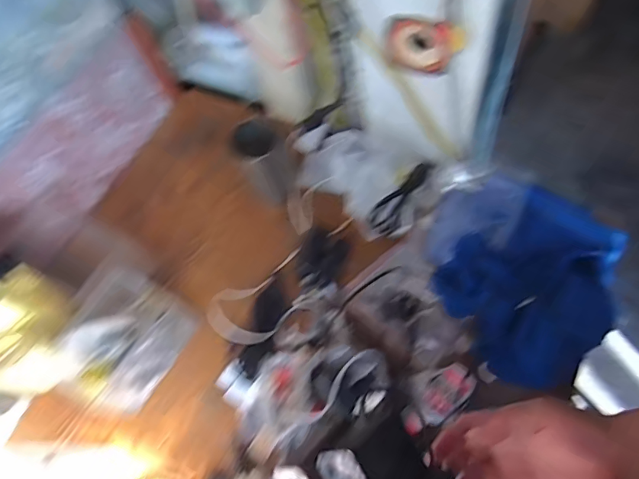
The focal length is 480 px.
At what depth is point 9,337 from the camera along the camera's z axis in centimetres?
55.9

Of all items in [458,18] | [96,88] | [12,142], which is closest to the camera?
[458,18]

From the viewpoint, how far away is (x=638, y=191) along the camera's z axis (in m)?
1.360

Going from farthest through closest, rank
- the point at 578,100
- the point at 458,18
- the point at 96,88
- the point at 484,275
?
1. the point at 578,100
2. the point at 96,88
3. the point at 484,275
4. the point at 458,18

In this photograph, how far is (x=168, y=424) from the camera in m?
0.593

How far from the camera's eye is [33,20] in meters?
0.579

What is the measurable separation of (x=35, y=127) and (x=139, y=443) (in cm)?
40.5

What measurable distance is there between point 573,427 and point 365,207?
0.395 m

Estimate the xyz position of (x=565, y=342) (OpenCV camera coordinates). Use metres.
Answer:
(0.263, 0.110, 0.488)

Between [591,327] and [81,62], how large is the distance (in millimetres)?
696

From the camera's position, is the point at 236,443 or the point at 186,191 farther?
the point at 186,191

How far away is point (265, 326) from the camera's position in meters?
0.634

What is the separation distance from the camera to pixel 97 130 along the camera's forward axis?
70.3 centimetres

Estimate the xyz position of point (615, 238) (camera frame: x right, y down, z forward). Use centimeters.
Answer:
(36.3, -0.2, 55.7)

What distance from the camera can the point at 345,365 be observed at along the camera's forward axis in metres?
0.521

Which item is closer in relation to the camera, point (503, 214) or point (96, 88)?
point (503, 214)

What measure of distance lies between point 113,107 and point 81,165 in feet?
0.310

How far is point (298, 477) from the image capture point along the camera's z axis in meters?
0.273

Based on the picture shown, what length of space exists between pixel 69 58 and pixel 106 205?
0.660 feet

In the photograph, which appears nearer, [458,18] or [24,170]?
[458,18]

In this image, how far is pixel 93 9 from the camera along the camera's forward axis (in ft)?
2.078

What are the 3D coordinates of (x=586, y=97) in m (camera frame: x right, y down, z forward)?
(0.822, -0.438, 1.402)

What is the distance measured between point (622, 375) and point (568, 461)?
103.7 cm
